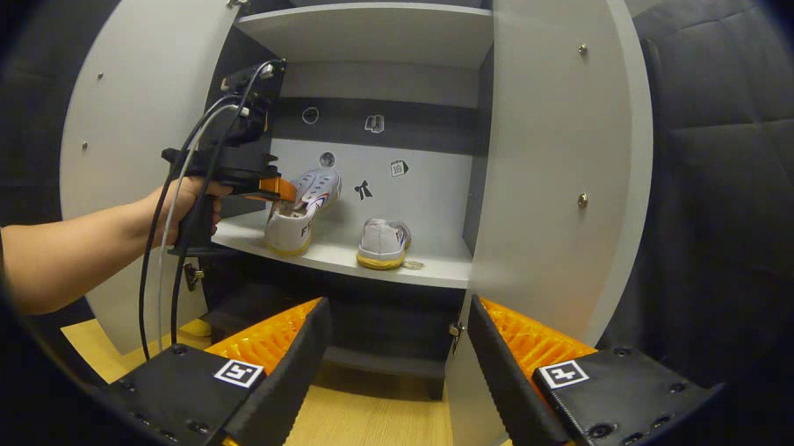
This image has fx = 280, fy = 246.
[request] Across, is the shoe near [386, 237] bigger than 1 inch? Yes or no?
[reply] Yes.
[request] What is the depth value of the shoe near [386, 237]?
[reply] About 37.0 centimetres.
